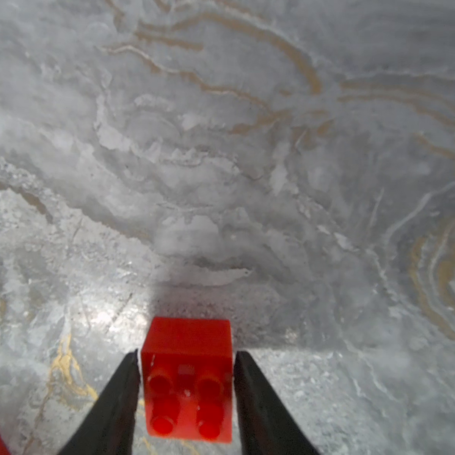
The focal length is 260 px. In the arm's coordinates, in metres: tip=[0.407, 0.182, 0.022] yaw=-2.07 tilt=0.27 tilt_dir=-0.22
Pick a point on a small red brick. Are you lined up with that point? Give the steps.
Small red brick: at (187, 378)
Spot straight below the gripper: (191, 368)
Error right in the picture ≈ -0.001 m
Error up in the picture ≈ 0.004 m
Picture right, in the arm's axes = (cos(yaw), sin(yaw)) = (cos(-2.07), sin(-2.07)) = (-0.479, -0.878)
Picture up, in the arm's axes = (-sin(yaw), cos(yaw)) = (0.878, -0.479)
Move = error right × picture right + error up × picture up = -0.001 × (-0.479, -0.878) + 0.004 × (0.878, -0.479) = (0.004, -0.001) m
Target = tip + move = (0.407, 0.182) + (0.004, -0.001) = (0.411, 0.181) m
Distance to move = √(0.004² + (-0.001)²) = 0.004 m
Lined up (within 0.02 m)? 0.004 < 0.02, so yes
